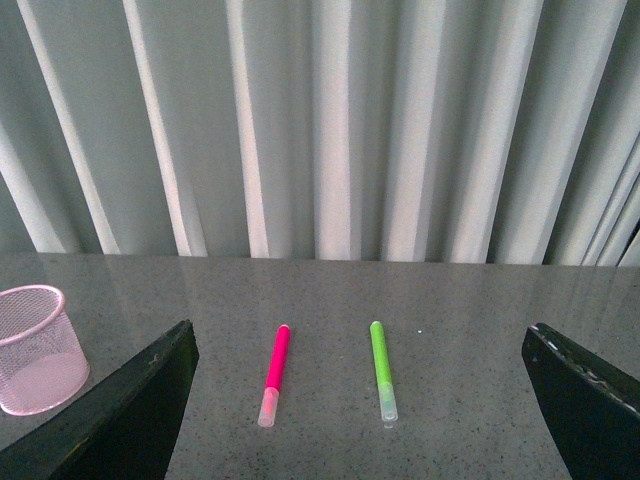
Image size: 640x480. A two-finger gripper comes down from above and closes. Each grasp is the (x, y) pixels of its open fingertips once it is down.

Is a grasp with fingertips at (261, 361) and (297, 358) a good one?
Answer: Yes

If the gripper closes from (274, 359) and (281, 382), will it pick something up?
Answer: No

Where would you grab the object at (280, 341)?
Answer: [[261, 369], [293, 371]]

